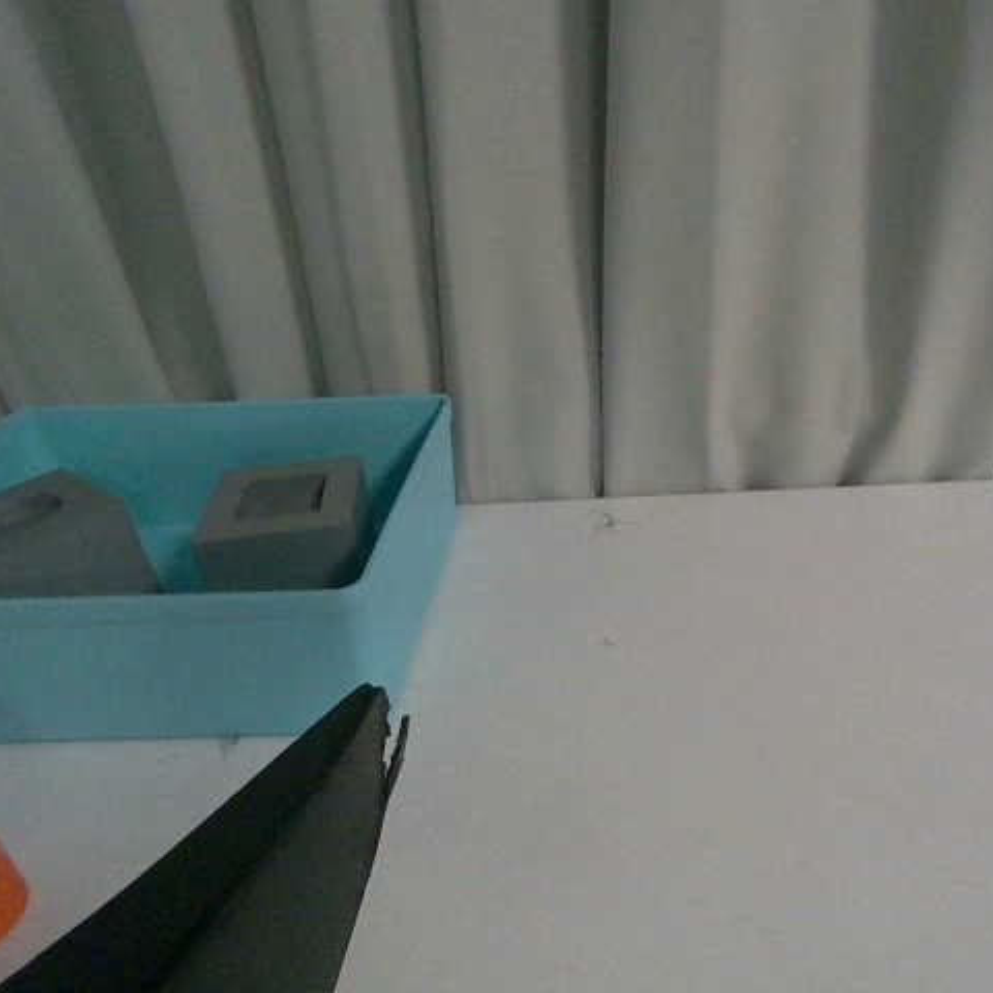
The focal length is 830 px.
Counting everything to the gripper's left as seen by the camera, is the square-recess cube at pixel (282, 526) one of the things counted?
yes
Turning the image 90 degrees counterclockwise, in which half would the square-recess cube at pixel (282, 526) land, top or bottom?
bottom
